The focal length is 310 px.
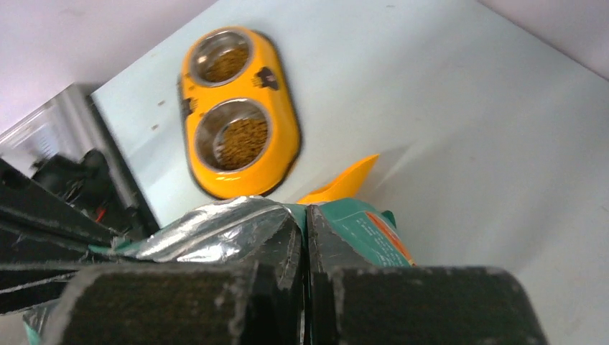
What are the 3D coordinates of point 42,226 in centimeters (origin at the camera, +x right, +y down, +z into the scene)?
(-11.1, 2.2, 12.8)

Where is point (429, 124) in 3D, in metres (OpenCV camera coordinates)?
(0.199, -0.080, 0.501)

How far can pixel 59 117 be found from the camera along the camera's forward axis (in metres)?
0.677

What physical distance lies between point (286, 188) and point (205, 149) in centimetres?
15.6

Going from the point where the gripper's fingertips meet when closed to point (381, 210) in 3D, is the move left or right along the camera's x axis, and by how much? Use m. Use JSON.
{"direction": "right", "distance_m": 0.114}

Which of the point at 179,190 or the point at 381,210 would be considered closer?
the point at 381,210

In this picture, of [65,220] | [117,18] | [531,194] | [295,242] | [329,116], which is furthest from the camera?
[117,18]

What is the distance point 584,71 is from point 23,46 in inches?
39.53

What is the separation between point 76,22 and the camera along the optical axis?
0.622m

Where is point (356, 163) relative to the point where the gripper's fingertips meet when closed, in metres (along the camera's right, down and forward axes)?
(0.075, -0.033, 0.320)

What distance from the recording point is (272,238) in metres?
0.098

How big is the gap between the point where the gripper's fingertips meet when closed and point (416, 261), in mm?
344

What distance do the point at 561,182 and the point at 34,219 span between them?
0.564m

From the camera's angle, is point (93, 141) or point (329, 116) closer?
point (329, 116)

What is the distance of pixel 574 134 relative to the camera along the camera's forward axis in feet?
1.479

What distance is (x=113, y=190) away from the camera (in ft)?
1.874

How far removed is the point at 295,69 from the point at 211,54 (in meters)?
0.174

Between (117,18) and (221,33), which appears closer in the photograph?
(221,33)

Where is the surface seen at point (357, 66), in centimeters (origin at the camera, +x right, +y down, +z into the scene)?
(9.2, -19.7, 56.7)

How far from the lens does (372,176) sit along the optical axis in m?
0.492

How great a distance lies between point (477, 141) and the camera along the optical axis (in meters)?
0.475

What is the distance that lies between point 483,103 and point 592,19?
0.173 m

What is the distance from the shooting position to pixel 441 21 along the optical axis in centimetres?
56.4

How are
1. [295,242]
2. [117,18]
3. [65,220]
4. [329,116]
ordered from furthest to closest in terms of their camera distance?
[117,18], [329,116], [65,220], [295,242]

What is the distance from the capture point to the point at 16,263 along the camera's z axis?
0.122 metres

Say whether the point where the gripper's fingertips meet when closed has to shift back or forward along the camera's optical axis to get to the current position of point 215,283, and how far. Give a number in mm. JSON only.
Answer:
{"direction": "back", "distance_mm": 116}

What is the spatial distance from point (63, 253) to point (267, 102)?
42.5 centimetres
